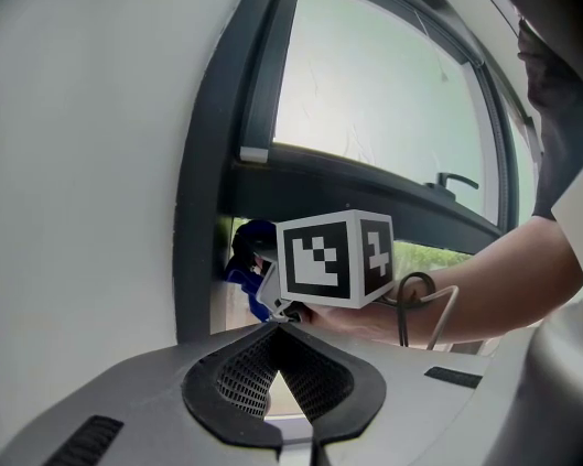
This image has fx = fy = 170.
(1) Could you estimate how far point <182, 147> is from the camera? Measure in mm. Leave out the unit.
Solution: 131
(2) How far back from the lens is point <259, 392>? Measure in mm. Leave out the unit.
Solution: 73
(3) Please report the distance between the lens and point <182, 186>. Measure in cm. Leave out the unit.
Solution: 13.7
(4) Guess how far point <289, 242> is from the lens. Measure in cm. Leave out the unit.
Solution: 13.1
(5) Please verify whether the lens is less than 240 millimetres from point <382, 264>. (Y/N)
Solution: Y
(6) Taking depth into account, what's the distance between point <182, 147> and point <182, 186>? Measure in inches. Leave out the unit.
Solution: 1.6
